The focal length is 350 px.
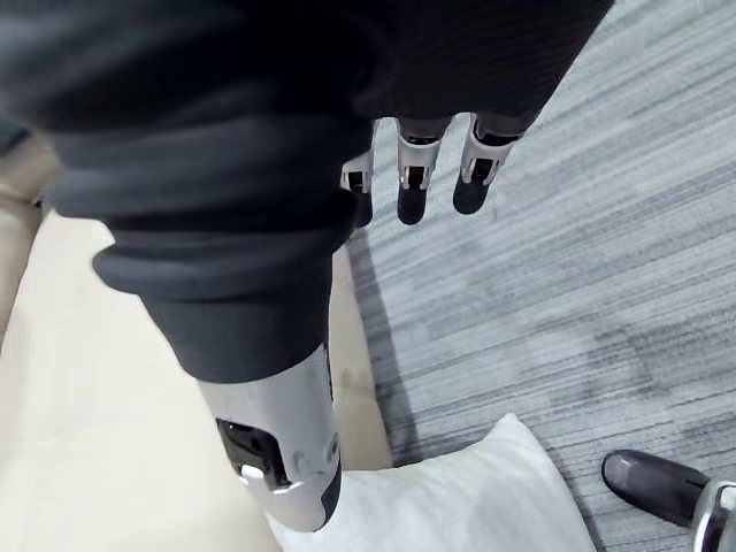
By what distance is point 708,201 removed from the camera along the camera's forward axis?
0.53 m

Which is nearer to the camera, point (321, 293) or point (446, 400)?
point (321, 293)

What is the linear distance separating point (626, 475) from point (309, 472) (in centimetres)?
54.9

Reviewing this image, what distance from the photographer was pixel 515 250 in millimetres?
640

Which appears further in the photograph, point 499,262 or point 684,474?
point 499,262

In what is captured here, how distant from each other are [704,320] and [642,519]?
0.28 m

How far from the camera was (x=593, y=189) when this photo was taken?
2.017 ft

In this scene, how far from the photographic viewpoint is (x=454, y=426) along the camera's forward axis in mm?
567

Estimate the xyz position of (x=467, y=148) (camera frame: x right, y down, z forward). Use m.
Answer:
(0.045, -0.058, 0.145)

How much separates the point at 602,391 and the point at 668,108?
0.52 metres

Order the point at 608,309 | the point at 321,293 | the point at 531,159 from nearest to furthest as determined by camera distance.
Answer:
the point at 321,293 → the point at 608,309 → the point at 531,159

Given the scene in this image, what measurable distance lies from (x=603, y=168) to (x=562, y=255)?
182mm

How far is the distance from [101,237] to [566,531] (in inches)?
29.36

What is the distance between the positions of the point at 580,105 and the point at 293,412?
33.87 inches

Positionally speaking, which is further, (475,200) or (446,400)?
(446,400)

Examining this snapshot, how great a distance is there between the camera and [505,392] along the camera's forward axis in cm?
55.4

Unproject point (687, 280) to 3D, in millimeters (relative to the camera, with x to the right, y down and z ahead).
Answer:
(478, -13, 504)

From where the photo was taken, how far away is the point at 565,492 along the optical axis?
46.1 centimetres

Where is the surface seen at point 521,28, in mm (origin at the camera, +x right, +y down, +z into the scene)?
(27, -43, 58)

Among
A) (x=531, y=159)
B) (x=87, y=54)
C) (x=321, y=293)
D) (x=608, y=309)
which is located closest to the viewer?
(x=87, y=54)

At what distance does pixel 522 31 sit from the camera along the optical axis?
0.191ft

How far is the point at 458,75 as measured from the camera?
65 millimetres

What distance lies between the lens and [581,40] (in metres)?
0.07
